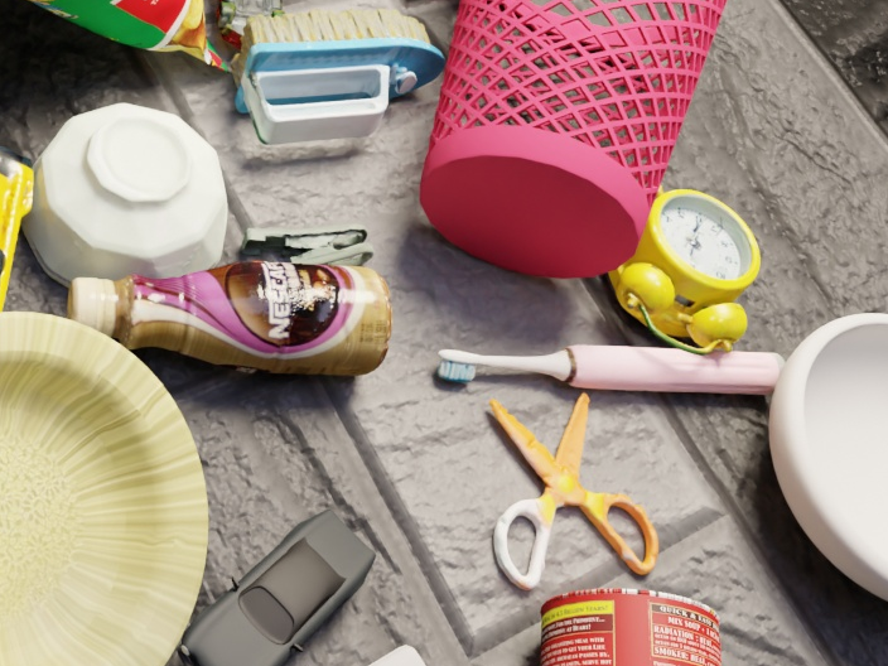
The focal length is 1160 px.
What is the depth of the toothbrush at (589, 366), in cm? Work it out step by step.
Edge pixels: (440, 362), (781, 373)
Actual size across the line of sight ≈ 20.1 cm
Size in the image = √((781 - 440)² + (373 - 362)²) = 341 px
Depth = focal length × actual size / size in the image = 1160 × 20.1 / 341 = 68.4 cm
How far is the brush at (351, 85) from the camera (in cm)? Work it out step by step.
Edge pixels: (233, 79), (443, 66)
Actual size across the line of sight ≈ 13.0 cm
Size in the image = √((443 - 233)² + (79 - 66)²) = 210 px
Depth = focal length × actual size / size in the image = 1160 × 13.0 / 210 = 71.8 cm
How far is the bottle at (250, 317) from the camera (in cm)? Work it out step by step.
Edge pixels: (67, 305), (391, 325)
Actual size across the line of sight ≈ 17.1 cm
Size in the image = √((391 - 67)² + (325 - 305)²) = 325 px
Depth = focal length × actual size / size in the image = 1160 × 17.1 / 325 = 61.0 cm
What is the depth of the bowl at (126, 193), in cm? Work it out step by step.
Edge pixels: (22, 223), (228, 222)
Actual size across the line of sight ≈ 11.2 cm
Size in the image = √((228 - 22)² + (223 - 222)²) = 206 px
Depth = focal length × actual size / size in the image = 1160 × 11.2 / 206 = 63.1 cm
